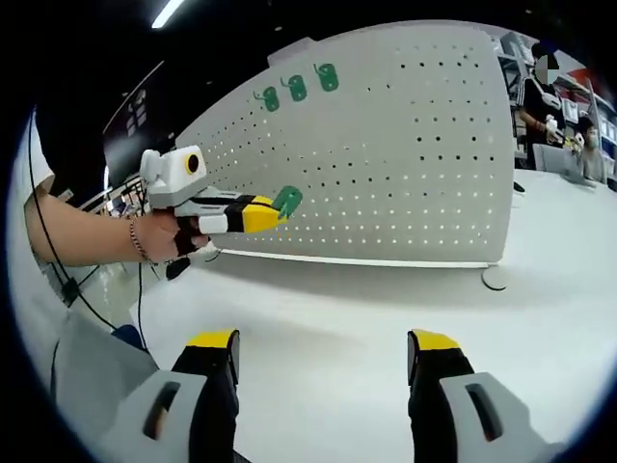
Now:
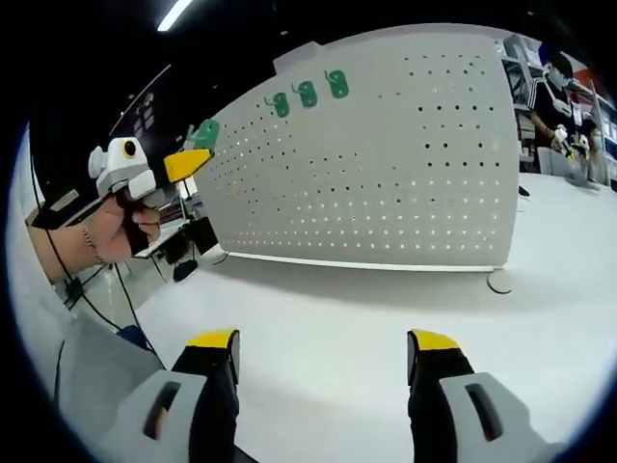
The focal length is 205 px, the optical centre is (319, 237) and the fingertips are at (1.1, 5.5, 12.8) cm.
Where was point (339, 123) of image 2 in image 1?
[329, 117]
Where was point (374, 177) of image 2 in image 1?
[365, 171]
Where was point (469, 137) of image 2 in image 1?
[462, 130]
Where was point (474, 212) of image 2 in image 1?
[468, 206]
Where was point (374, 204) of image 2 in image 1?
[365, 199]
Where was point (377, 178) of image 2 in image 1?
[368, 173]
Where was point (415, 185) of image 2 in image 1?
[407, 179]
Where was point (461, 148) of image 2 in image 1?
[454, 141]
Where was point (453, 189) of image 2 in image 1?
[446, 183]
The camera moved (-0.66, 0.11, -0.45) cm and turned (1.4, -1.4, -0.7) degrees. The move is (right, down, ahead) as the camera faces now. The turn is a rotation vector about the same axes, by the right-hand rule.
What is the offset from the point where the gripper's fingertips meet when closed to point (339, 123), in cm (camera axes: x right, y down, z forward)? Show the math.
Same point in image 1: (329, 117)
Lens distortion: too large to triangulate
Estimated depth ≈ 26.4 cm
Right of the camera ≈ 2.9 cm
Down from the camera ≈ -16.5 cm
From the fingertips = (right, down, depth) - fingertips = (2.9, -16.5, 26.4) - (1.1, 5.5, 12.8) = (1.8, -22.0, 13.6) cm
Between the fingers? no
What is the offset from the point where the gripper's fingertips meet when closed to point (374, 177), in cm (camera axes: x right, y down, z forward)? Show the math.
Same point in image 1: (365, 171)
Lens distortion: small
Without the rotation = (365, 171) rotated by (-1.4, 1.4, 0.7) degrees = (371, 177)
Shift in x = 371 - 374 = -3 px, too small to triangulate
Estimated depth ≈ 28.4 cm
Right of the camera ≈ 8.0 cm
Down from the camera ≈ -8.9 cm
From the fingertips = (right, down, depth) - fingertips = (8.0, -8.9, 28.4) - (1.1, 5.5, 12.8) = (6.9, -14.4, 15.6) cm
Between the fingers? no
